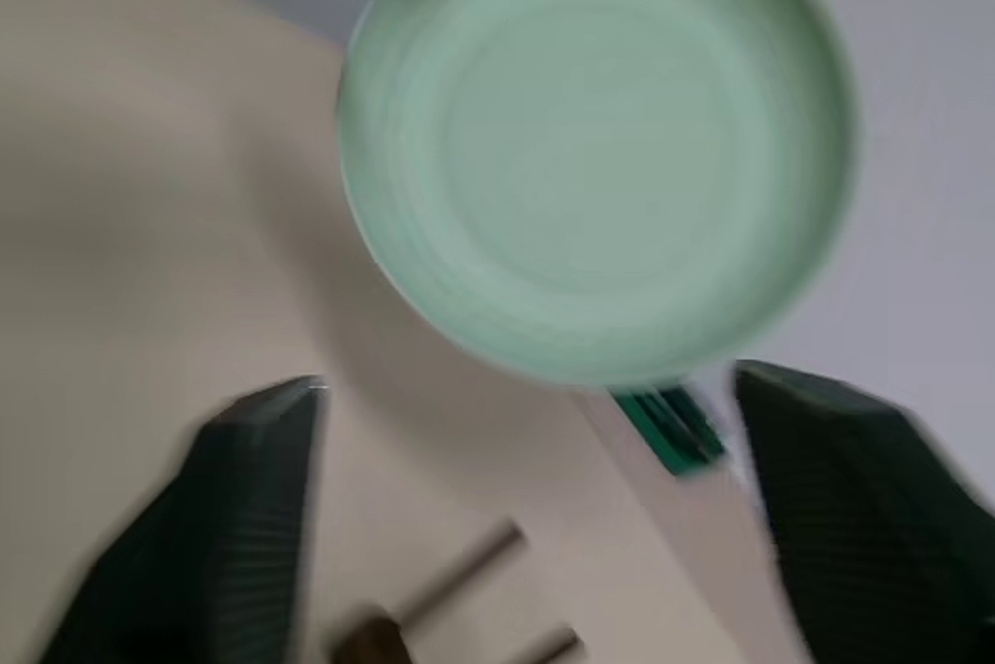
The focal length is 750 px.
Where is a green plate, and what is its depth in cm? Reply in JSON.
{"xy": [600, 111], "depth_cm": 32.1}
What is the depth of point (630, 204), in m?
0.321
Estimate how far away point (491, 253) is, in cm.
33.4
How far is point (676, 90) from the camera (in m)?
0.314
